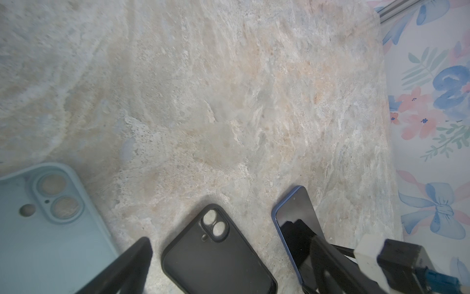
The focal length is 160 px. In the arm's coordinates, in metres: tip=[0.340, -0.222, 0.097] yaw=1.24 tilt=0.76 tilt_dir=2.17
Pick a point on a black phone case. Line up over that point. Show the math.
Black phone case: pixel (208, 266)
Where the gripper would land: (186, 213)
Offset right in the image ≈ 0.024 m
Offset up in the image ≈ -0.054 m
Image right, in the arm's axes = (cos(yaw), sin(yaw)) = (cos(1.24), sin(1.24)) = (0.325, 0.946)
Image up, in the arm's axes = (-sin(yaw), cos(yaw)) = (-0.946, 0.325)
Move = offset right × image right + offset up × image up = 0.024 × (0.325, 0.946) + (-0.054) × (-0.946, 0.325) = (0.059, 0.005) m
New position = tip + move = (0.340, -0.222) + (0.059, 0.005) = (0.399, -0.217) m
Length of the move = √(0.059² + 0.005²) = 0.059 m
Already lined up (within 0.02 m)? 0.059 ≥ 0.02, so no
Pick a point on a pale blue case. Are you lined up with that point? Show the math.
Pale blue case: pixel (54, 252)
Where the gripper would land: (186, 213)
Offset right in the image ≈ -0.097 m
Offset up in the image ≈ -0.014 m
Image right, in the arm's axes = (cos(yaw), sin(yaw)) = (cos(1.24), sin(1.24)) = (0.325, 0.946)
Image up, in the arm's axes = (-sin(yaw), cos(yaw)) = (-0.946, 0.325)
Move = offset right × image right + offset up × image up = -0.097 × (0.325, 0.946) + (-0.014) × (-0.946, 0.325) = (-0.018, -0.096) m
New position = tip + move = (0.340, -0.222) + (-0.018, -0.096) = (0.322, -0.318) m
Length of the move = √((-0.018)² + (-0.096)²) = 0.098 m
Lined up (within 0.02 m)? 0.098 ≥ 0.02, so no
